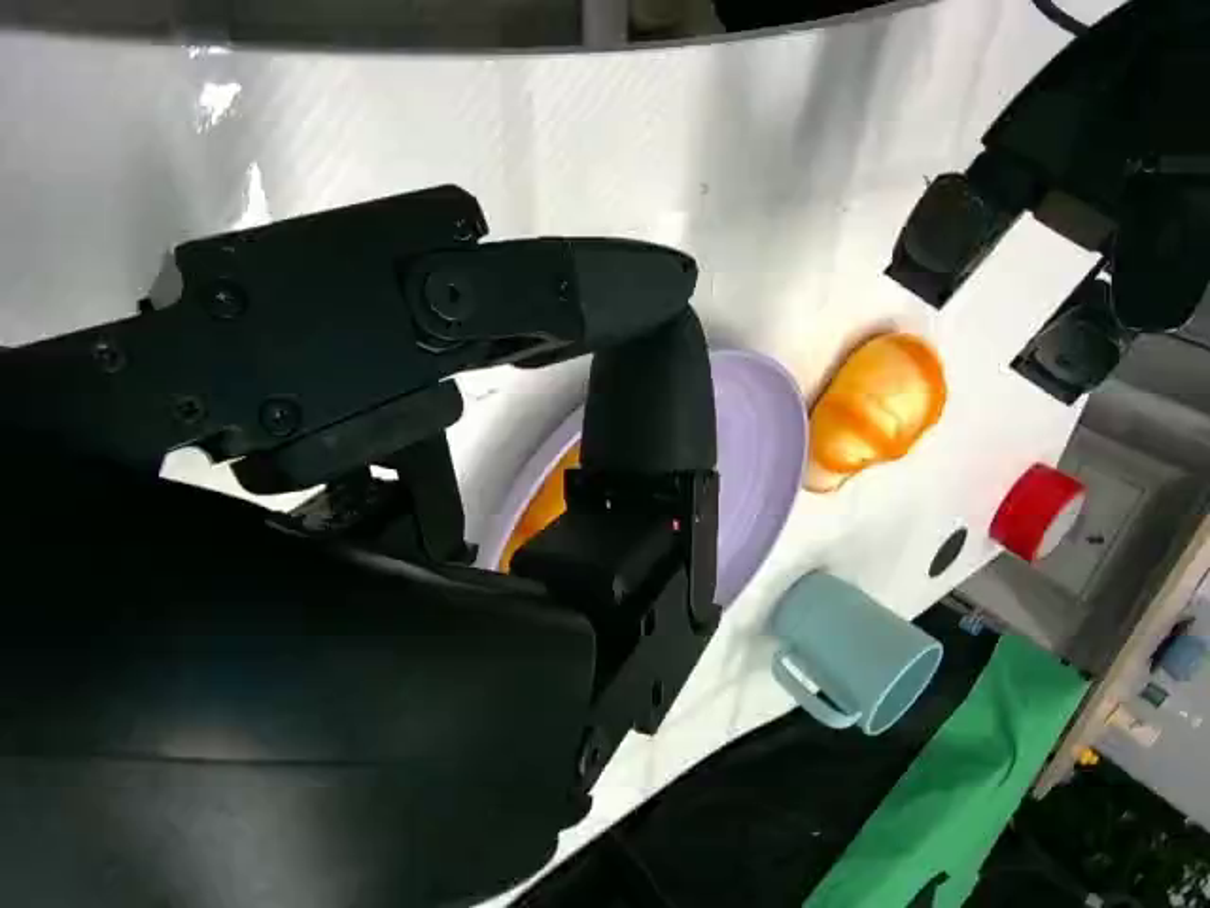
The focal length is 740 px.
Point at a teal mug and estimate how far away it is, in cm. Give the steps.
Location: (846, 647)
Opposite edges: (775, 613), (911, 702)
Size in pixels = sqrt((911 - 775)^2 + (702 - 613)^2) = 163 px
Actual size ≈ 10.8 cm
Distance from the camera = focal length * actual size / size in pixels = 740 * 10.8 / 163 = 49.0 cm
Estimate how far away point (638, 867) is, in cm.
81.8
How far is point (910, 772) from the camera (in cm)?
92.9
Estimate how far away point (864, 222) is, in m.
0.37
